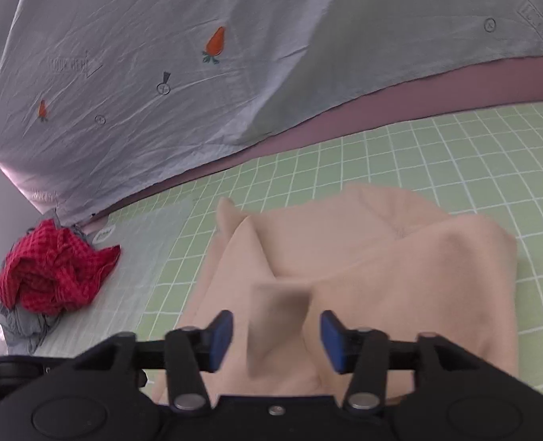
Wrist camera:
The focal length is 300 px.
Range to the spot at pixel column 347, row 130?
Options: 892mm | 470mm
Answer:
470mm
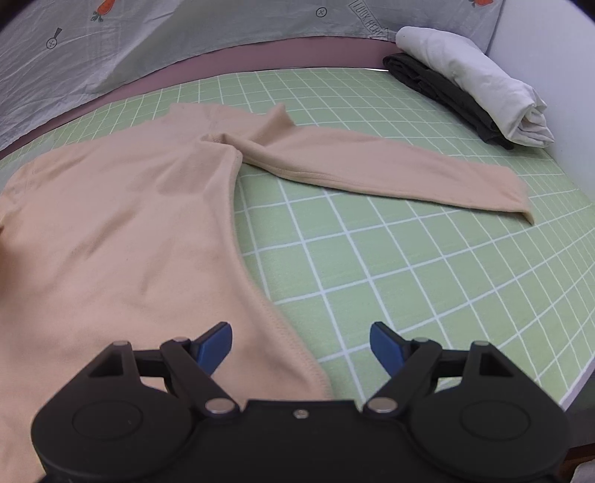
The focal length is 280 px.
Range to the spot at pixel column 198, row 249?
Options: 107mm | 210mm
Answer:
210mm
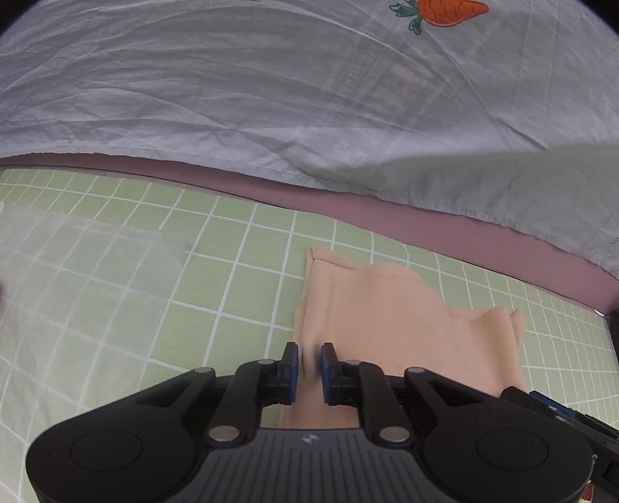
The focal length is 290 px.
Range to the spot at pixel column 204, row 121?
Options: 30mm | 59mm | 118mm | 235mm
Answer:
235mm
